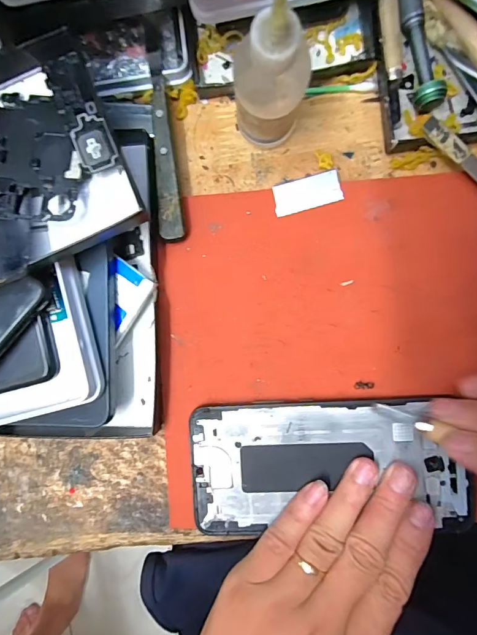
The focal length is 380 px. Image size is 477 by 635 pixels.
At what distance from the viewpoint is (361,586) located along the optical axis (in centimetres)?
19.9

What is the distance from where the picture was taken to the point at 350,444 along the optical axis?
0.223 m

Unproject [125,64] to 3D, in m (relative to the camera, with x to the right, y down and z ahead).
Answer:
(-0.066, -0.148, 0.224)

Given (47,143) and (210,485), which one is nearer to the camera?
(47,143)

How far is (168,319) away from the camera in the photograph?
237mm

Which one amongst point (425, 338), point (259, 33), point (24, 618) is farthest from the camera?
point (24, 618)

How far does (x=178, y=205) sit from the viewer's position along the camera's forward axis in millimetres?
225

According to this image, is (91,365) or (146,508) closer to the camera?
(91,365)

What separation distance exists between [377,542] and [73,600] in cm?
105.7

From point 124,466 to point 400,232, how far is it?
0.223 meters

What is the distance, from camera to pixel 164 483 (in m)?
0.242

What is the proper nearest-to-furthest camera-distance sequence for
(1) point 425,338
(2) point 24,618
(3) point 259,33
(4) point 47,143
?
(3) point 259,33, (4) point 47,143, (1) point 425,338, (2) point 24,618

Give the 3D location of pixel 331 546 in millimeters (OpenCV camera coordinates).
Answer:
(50, 123, 204)

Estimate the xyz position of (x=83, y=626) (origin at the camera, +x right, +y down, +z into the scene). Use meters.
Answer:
(-0.394, 0.786, 0.974)

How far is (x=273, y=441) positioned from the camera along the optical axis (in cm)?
22.5

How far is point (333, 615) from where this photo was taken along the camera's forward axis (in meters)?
0.195

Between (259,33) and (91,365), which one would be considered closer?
(259,33)

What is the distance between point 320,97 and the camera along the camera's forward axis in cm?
23.1

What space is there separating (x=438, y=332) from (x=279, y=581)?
16.6cm

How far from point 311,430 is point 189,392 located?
0.076 meters

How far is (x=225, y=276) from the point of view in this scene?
234 mm

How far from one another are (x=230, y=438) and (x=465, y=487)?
0.136 meters

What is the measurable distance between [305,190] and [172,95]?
0.100m
